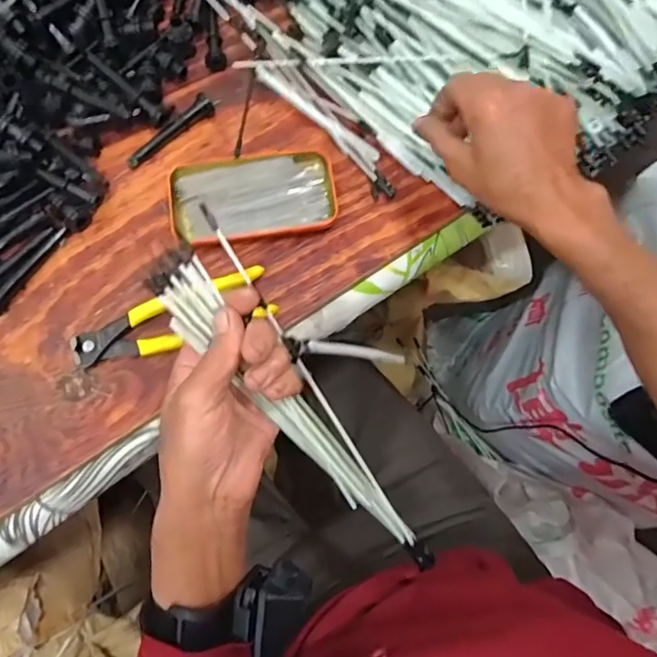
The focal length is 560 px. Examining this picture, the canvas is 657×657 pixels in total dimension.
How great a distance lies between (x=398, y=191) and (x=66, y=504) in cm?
39.5

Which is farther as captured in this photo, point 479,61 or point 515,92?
point 479,61

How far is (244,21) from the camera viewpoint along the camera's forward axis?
21.07 inches

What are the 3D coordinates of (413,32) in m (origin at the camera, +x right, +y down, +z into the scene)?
(0.076, -0.264, 0.498)

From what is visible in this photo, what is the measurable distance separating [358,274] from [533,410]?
414 mm

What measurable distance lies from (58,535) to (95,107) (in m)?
0.561

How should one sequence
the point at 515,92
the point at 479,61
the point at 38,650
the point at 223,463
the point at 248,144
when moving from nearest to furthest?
1. the point at 223,463
2. the point at 515,92
3. the point at 479,61
4. the point at 248,144
5. the point at 38,650

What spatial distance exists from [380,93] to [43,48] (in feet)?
1.047

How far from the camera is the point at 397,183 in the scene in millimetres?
516

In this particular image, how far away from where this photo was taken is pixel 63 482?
458 mm

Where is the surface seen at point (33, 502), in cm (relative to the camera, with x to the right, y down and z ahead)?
(-23.9, 14.1, 45.1)

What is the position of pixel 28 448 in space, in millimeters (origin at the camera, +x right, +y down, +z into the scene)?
(-242, 97, 448)

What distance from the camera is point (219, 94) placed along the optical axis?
0.542 metres

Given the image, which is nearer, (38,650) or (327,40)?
(327,40)

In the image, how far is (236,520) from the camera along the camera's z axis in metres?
0.342

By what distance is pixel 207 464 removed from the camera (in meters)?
0.322

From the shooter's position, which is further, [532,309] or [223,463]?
[532,309]

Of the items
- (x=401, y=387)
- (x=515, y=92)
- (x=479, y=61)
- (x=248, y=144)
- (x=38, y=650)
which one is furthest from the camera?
(x=401, y=387)

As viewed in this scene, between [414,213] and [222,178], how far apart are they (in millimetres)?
178

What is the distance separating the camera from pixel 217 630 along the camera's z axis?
0.348m

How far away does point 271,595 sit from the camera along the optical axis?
34.3 cm

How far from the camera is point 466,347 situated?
1156 millimetres

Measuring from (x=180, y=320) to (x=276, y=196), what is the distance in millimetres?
205
